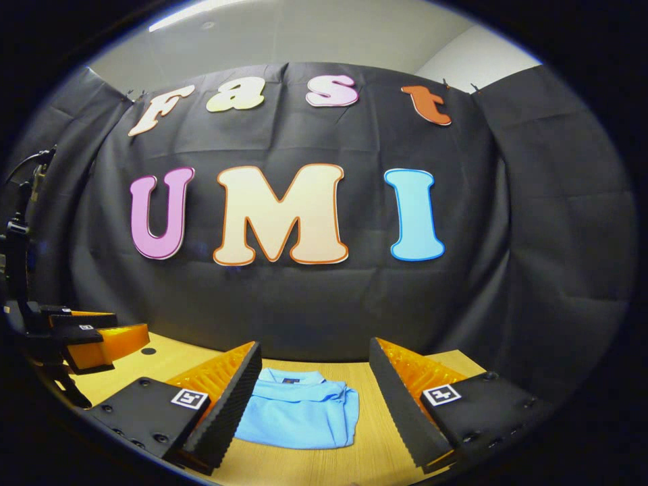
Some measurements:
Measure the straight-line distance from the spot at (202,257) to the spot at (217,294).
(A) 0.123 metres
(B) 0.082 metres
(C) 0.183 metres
(A) 0.123 metres
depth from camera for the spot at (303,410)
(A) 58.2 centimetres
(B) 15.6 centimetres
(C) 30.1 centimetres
(C) 30.1 centimetres
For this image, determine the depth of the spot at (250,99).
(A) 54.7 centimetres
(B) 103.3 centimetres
(A) 54.7 centimetres
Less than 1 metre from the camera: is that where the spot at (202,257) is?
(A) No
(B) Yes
(B) Yes
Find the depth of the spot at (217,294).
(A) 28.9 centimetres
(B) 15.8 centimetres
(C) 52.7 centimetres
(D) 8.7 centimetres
(C) 52.7 centimetres
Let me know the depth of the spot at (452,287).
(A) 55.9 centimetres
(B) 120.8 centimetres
(A) 55.9 centimetres
